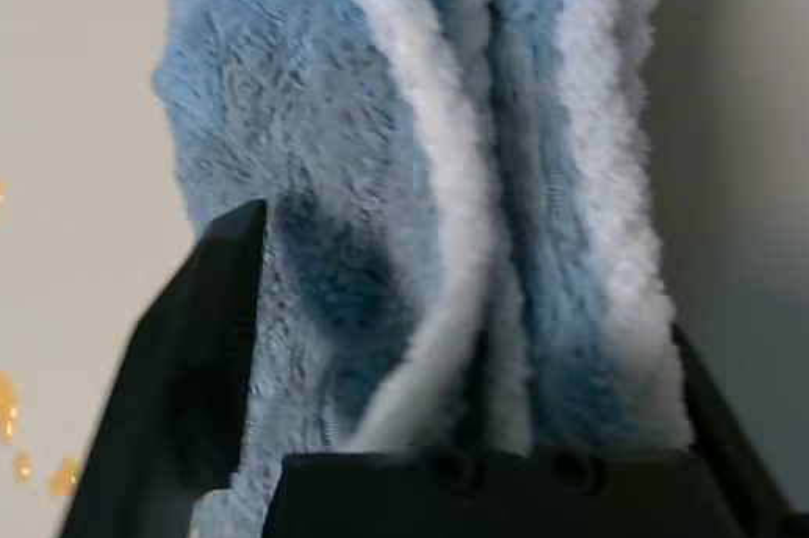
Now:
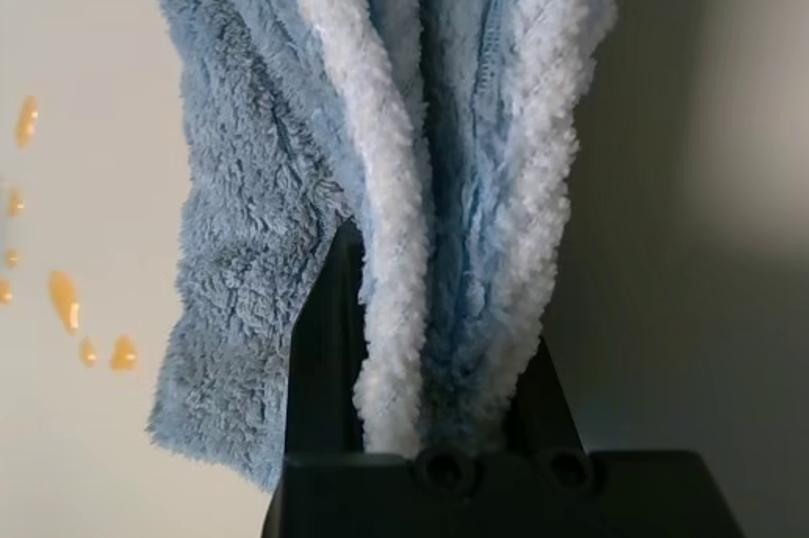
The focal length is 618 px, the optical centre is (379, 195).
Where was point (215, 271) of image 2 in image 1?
hidden
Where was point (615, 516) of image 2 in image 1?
on the gripper
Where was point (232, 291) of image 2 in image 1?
hidden
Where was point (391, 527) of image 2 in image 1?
on the gripper
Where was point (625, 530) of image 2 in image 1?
on the gripper
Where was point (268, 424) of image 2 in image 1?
out of view
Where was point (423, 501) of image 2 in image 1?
on the gripper
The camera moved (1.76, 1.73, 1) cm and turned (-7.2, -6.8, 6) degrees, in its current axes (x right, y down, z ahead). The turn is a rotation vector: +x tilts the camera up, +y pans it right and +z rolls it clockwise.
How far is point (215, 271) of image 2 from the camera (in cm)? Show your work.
In image 1: hidden, so can't triangulate
Depth ~ 13.3 cm
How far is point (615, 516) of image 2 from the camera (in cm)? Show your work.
In image 1: it moves with the camera, so can't triangulate
Depth ~ 6.2 cm
